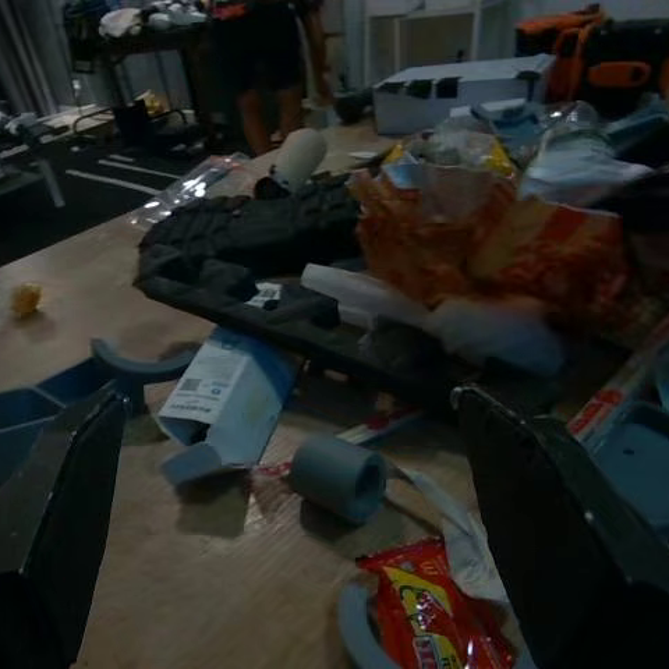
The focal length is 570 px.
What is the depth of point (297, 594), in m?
0.210
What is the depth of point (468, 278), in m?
0.276
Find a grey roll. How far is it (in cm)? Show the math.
Location: (337, 474)
Opposite edges: (296, 453), (382, 496)
Apparent size = √((382 − 296)² + (496 − 453)²) = 96 px
Physical size ≈ 3.9 cm
Distance = focal length × physical size / apparent size = 570 × 3.9 / 96 = 23.2 cm
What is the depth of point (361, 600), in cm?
19.5
